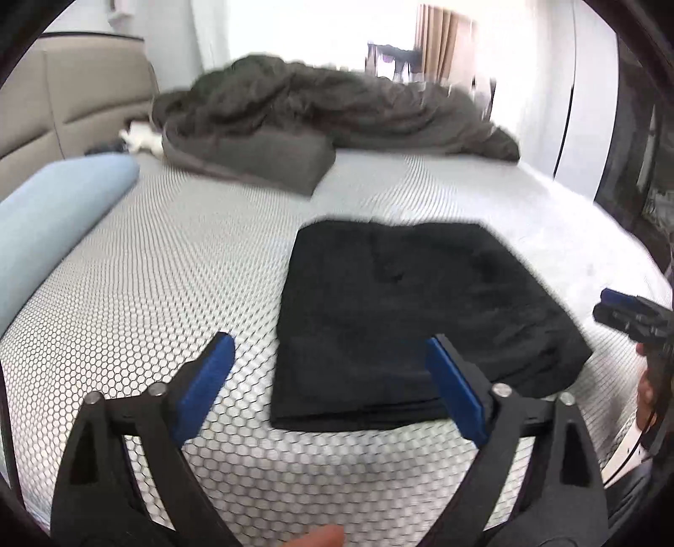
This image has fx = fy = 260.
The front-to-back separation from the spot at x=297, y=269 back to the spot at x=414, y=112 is 494 mm.
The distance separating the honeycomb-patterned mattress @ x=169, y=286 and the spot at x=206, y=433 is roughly 184 mm.
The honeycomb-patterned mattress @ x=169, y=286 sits 264 mm from the camera.
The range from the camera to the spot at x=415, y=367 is 199 mm.
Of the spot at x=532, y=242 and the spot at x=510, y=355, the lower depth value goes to the spot at x=510, y=355.
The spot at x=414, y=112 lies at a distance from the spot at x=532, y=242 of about 636 mm.
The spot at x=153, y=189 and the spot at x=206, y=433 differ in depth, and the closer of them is the spot at x=206, y=433.
